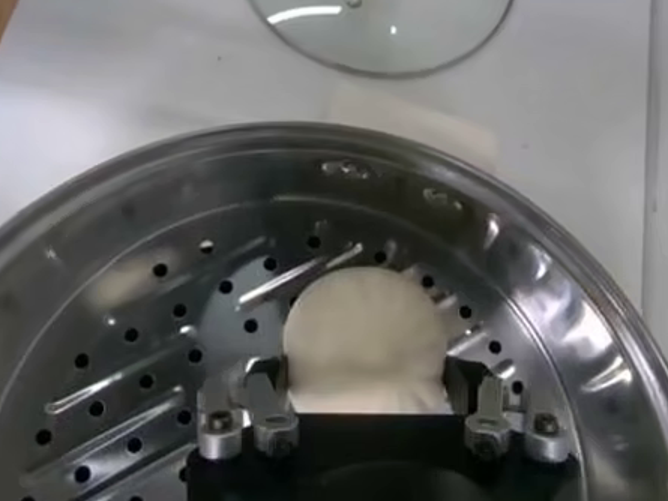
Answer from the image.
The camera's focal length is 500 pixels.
Operator: Find the distance between the creamy-white baozi near (361, 341) and the camera. Write numbers in words.
Robot: Twenty-four centimetres
Operator: What's the depth to the perforated tray floor near (144, 380)? Write numbers in words.
Robot: Twenty-three centimetres
Operator: Tell me which of the spot at pixel (428, 320) and the spot at pixel (452, 107) is more distant from the lens.
Robot: The spot at pixel (452, 107)
